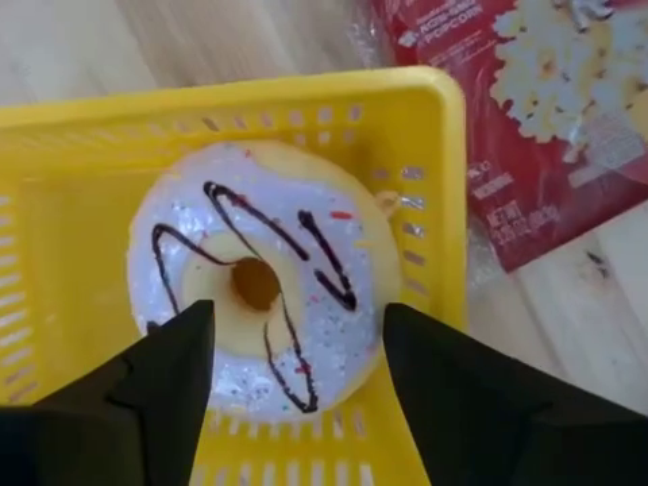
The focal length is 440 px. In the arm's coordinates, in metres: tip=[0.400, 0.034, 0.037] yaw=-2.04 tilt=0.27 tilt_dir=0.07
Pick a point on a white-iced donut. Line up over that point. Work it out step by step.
White-iced donut: at (266, 292)
Going straight down, the gripper lands at: (302, 315)
Error right in the picture ≈ -0.012 m
Error up in the picture ≈ 0.002 m
Picture right, in the arm's axes = (cos(yaw), sin(yaw)) = (cos(-2.04), sin(-2.04)) = (-0.452, -0.892)
Picture up, in the arm's axes = (-sin(yaw), cos(yaw)) = (0.892, -0.452)
Move = error right × picture right + error up × picture up = -0.012 × (-0.452, -0.892) + 0.002 × (0.892, -0.452) = (0.007, 0.010) m
Goal = tip + move = (0.400, 0.034) + (0.007, 0.010) = (0.407, 0.044) m
Length of the move = √(0.007² + 0.010²) = 0.012 m
Lined up before moving (within 0.02 m)? 0.012 < 0.02, so yes
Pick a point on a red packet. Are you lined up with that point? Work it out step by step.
Red packet: at (542, 93)
Going straight down, the gripper lands at: (302, 315)
Error right in the picture ≈ 0.066 m
Error up in the picture ≈ 0.059 m
Picture right, in the arm's axes = (cos(yaw), sin(yaw)) = (cos(-2.04), sin(-2.04)) = (-0.452, -0.892)
Picture up, in the arm's axes = (-sin(yaw), cos(yaw)) = (0.892, -0.452)
Move = error right × picture right + error up × picture up = 0.066 × (-0.452, -0.892) + 0.059 × (0.892, -0.452) = (0.023, -0.086) m
Goal = tip + move = (0.400, 0.034) + (0.023, -0.086) = (0.423, -0.052) m
Length of the move = √(0.023² + (-0.086)²) = 0.089 m
Lined up (within 0.02 m)? 0.089 ≥ 0.02, so no
